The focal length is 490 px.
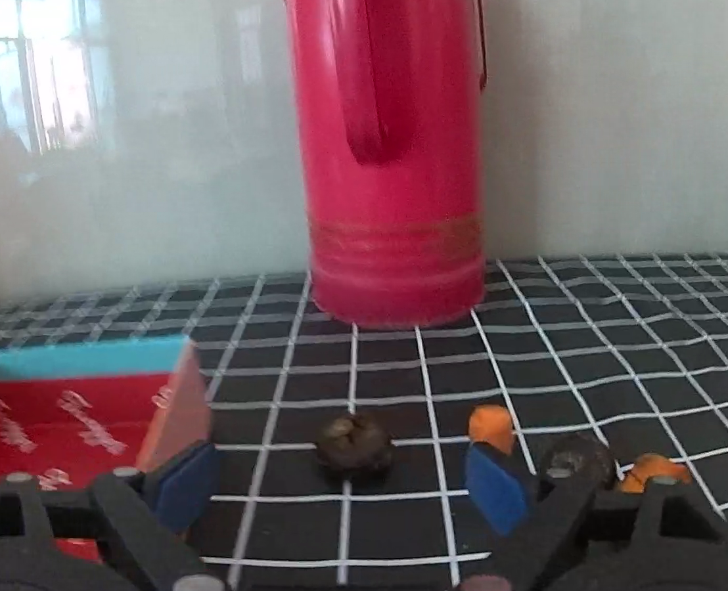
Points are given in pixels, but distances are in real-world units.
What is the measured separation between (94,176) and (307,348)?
1.055ft

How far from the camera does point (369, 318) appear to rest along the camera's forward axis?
1.209 feet

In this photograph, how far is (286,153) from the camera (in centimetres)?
45.9

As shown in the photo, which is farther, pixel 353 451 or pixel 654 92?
pixel 654 92

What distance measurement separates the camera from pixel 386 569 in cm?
17.7

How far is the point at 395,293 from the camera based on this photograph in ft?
1.171

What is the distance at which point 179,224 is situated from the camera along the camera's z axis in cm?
48.3

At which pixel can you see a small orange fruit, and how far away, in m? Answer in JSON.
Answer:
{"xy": [489, 425], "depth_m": 0.225}

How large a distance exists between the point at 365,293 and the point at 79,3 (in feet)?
1.430

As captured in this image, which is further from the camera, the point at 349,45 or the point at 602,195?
the point at 602,195

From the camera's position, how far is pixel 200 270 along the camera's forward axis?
1.645 feet

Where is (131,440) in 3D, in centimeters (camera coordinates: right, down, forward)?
(-13.5, 8.3, 25.1)

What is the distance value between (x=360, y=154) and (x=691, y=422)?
0.264 metres

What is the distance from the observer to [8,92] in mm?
416

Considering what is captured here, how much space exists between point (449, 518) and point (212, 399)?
0.554 feet

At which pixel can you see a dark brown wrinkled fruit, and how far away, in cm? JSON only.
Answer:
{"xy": [355, 447], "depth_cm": 22.2}

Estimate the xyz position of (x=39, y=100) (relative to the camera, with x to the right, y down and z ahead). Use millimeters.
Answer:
(-355, -224, 424)

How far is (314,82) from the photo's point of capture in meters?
0.313

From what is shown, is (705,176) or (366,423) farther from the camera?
(705,176)

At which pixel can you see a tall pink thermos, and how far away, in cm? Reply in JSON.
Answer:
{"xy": [392, 109], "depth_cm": 30.0}
